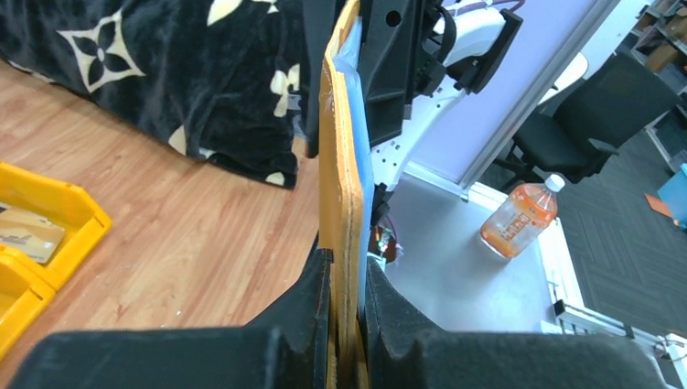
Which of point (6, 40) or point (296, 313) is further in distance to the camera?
point (6, 40)

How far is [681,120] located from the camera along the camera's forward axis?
4.136 m

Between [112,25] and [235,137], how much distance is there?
0.841ft

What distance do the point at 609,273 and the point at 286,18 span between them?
8.396 feet

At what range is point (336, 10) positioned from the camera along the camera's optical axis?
0.203 metres

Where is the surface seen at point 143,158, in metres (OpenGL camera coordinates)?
(-0.353, 0.063, -0.702)

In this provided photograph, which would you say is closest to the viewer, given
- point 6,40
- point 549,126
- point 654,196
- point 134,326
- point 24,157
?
point 134,326

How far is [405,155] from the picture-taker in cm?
60.4

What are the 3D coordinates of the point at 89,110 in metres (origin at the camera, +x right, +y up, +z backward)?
(-0.468, 0.155, -0.735)

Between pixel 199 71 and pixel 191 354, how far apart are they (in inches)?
27.34

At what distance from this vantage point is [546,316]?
0.776 metres

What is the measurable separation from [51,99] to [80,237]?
0.356 metres

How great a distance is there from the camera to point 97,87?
27.02 inches

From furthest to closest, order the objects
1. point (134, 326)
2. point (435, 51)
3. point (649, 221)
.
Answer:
point (649, 221) → point (134, 326) → point (435, 51)

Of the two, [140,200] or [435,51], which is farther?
[140,200]

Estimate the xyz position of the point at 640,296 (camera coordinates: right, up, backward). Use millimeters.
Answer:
(1822, -622, -2337)

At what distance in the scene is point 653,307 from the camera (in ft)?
7.523

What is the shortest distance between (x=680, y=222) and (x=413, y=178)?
3484mm

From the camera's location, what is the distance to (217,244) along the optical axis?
0.633 metres

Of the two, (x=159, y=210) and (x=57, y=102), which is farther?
(x=57, y=102)

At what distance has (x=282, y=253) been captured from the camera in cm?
66.5

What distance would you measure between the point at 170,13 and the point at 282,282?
0.471 m

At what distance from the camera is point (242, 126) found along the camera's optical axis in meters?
0.702
